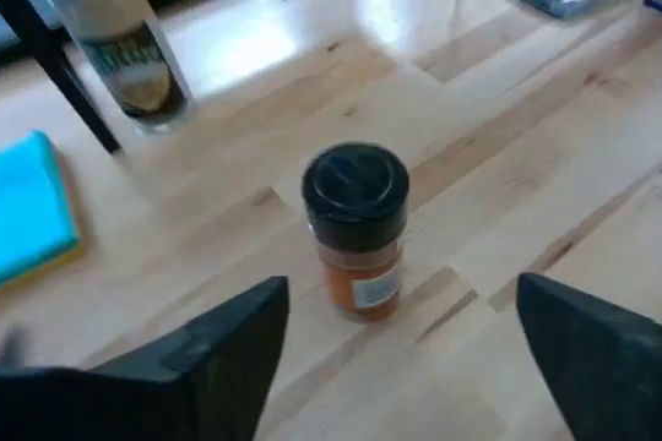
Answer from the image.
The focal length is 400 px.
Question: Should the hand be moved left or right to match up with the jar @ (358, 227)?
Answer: Left

